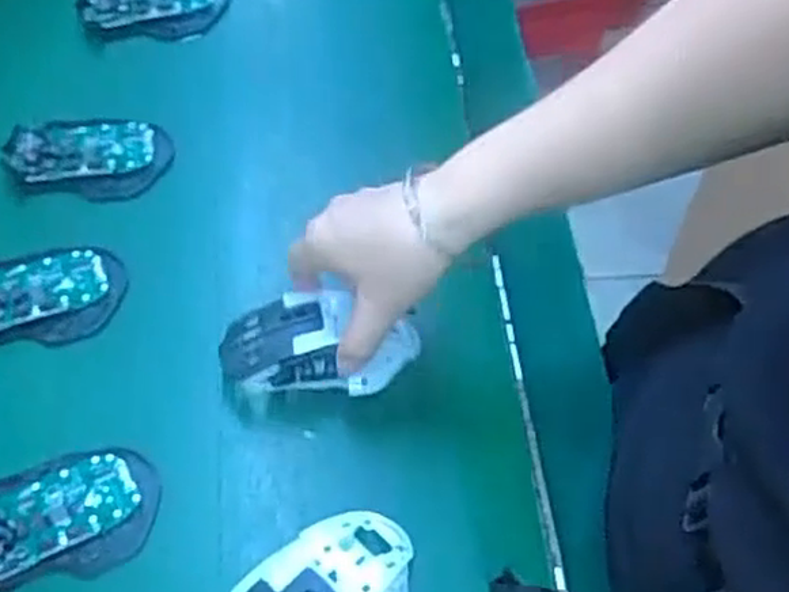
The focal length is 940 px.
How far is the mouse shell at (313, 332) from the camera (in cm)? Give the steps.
Opposite edges: (218, 351), (420, 342)
Actual size ≈ 11.8 cm
Apparent size = sqrt((420 - 218)^2 + (351 - 342)^2) = 202 px
Depth = focal length * actual size / apparent size = 940 * 11.8 / 202 = 54.9 cm
